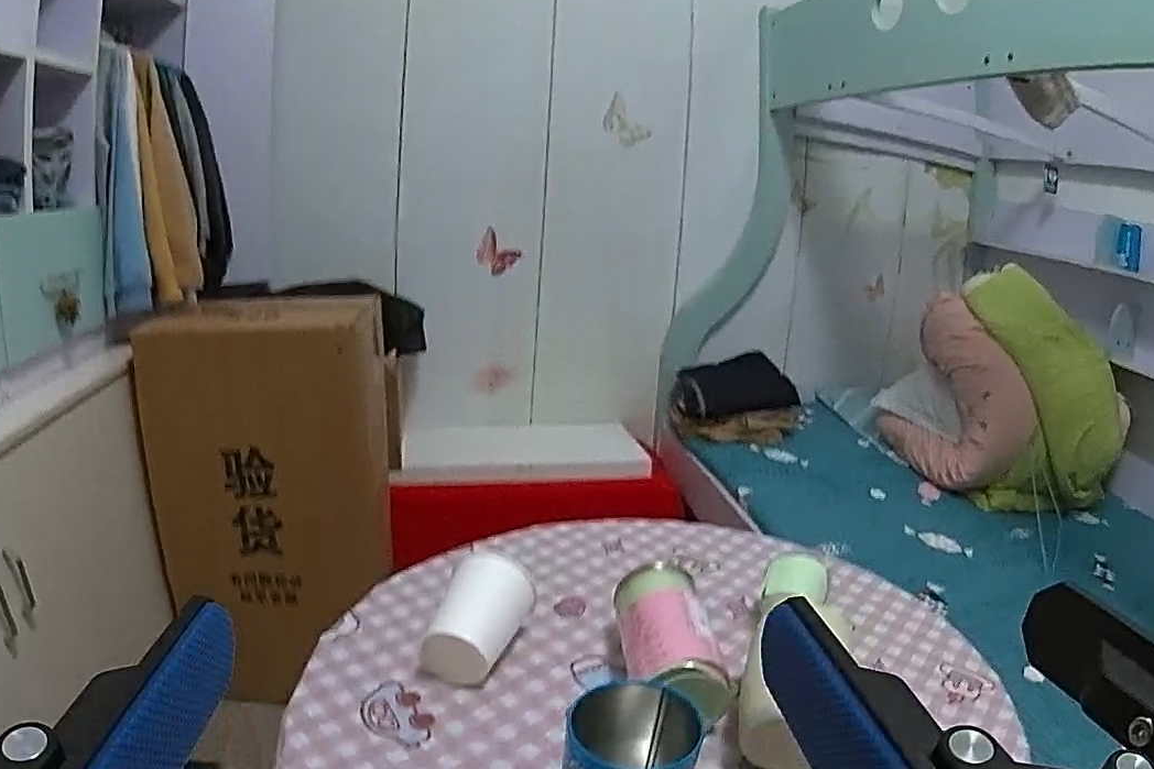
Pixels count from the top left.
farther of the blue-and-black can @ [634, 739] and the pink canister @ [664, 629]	the pink canister
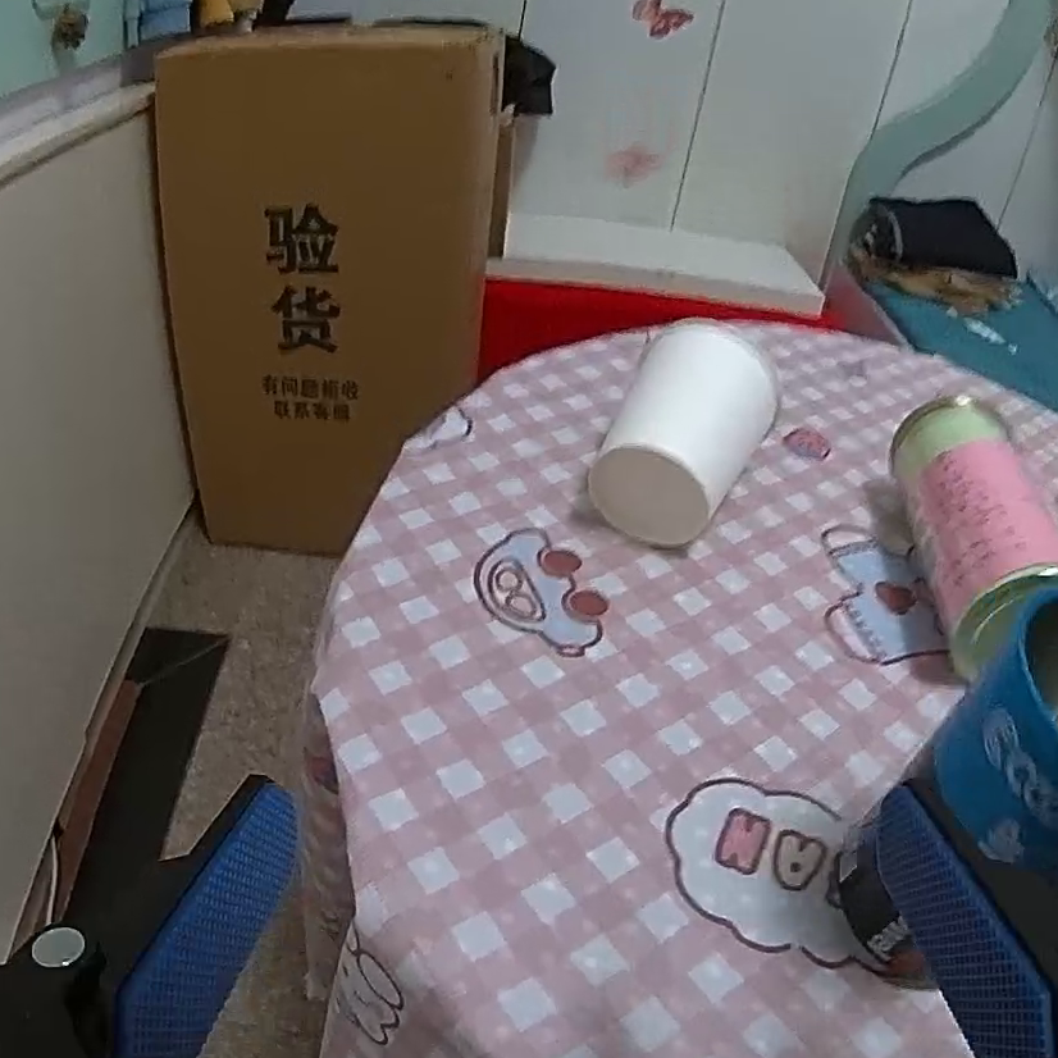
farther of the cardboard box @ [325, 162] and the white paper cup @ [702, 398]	the cardboard box
